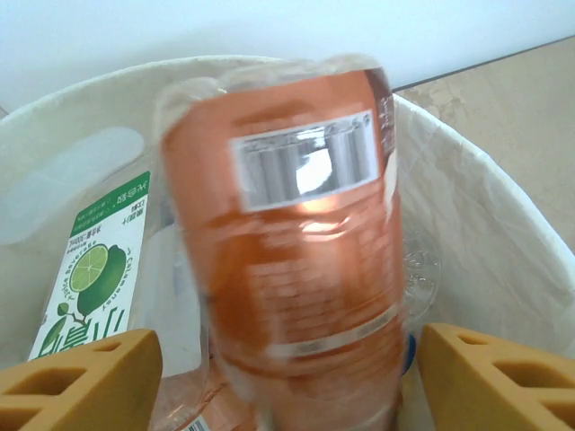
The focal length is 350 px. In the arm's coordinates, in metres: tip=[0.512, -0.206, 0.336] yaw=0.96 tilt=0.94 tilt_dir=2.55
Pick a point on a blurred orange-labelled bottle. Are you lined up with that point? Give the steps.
Blurred orange-labelled bottle: pixel (287, 251)
Where the gripper would land if it went straight down: (286, 340)
Gap right in the picture: about 0.000 m
Gap up in the picture: about 0.015 m
Picture right, in the arm's axes = (cos(yaw), sin(yaw)) = (cos(0.96), sin(0.96)) = (0.574, 0.819)
Picture up, in the arm's axes = (-sin(yaw), cos(yaw)) = (-0.819, 0.574)
Move = gap right * picture right + gap up * picture up = 0.000 * (0.574, 0.819) + 0.015 * (-0.819, 0.574) = (-0.012, 0.009) m
Target = tip + move = (0.512, -0.206) + (-0.012, 0.009) = (0.500, -0.197) m
Length of the move = sqrt((-0.012)^2 + 0.009^2) = 0.015 m
Lined up (within 0.02 m)? 0.015 < 0.02, so yes
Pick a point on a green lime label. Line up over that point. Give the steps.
Green lime label: pixel (90, 278)
Where the gripper would land if it went straight down: (286, 340)
Gap right in the picture: about -0.084 m
Gap up in the picture: about 0.030 m
Picture right, in the arm's axes = (cos(yaw), sin(yaw)) = (cos(0.96), sin(0.96)) = (0.574, 0.819)
Picture up, in the arm's axes = (-sin(yaw), cos(yaw)) = (-0.819, 0.574)
Move = gap right * picture right + gap up * picture up = -0.084 * (0.574, 0.819) + 0.030 * (-0.819, 0.574) = (-0.073, -0.052) m
Target = tip + move = (0.512, -0.206) + (-0.073, -0.052) = (0.439, -0.258) m
Length of the move = sqrt((-0.073)^2 + (-0.052)^2) = 0.090 m
Lined up before the move (within 0.02 m)? 0.090 >= 0.02, so no
